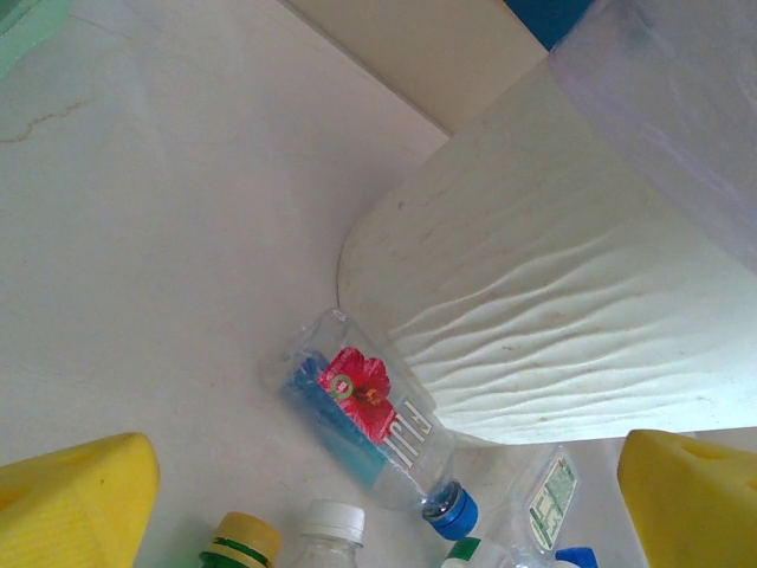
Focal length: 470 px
### Looking at the picture, what's the actual width of the flower-labelled bottle near (363, 407)? Round it. Say it as you would aloud.
Six centimetres

### Range to the flower-labelled bottle near (363, 407)? Round it. Say it as you would aloud.
Twenty-five centimetres

### Estimate the distance that separates the blue cap near (455, 525) and the flower-labelled bottle near (363, 407). Round it. Say it as you would aloud.
Ten centimetres

